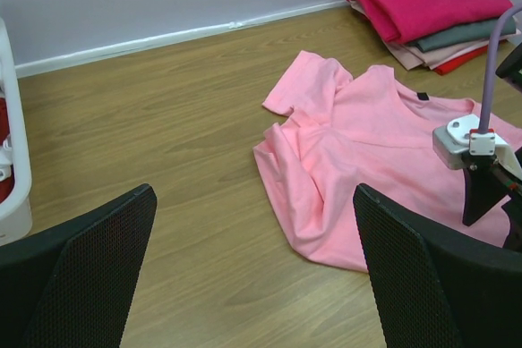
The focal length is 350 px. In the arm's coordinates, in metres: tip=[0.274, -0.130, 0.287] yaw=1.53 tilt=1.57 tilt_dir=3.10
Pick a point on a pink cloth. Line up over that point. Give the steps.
Pink cloth: at (351, 132)
Where the gripper would land: (241, 336)
Gap right in the image ≈ 0.157 m
Gap up in the image ≈ 0.282 m
Image right, in the arm's axes = (cos(yaw), sin(yaw)) = (cos(1.53), sin(1.53)) = (0.041, 0.999)
Image up, in the arm's axes = (-sin(yaw), cos(yaw)) = (-0.999, 0.041)
Move = gap right · image right + gap up · image up = 0.157 · (0.041, 0.999) + 0.282 · (-0.999, 0.041) = (-0.275, 0.168) m
Target = tip + move = (0.274, -0.130) + (-0.275, 0.168) = (-0.001, 0.038) m
Distance to move = √((-0.275)² + 0.168²) = 0.322 m
Lined up already (within 0.02 m)? 0.322 ≥ 0.02, so no
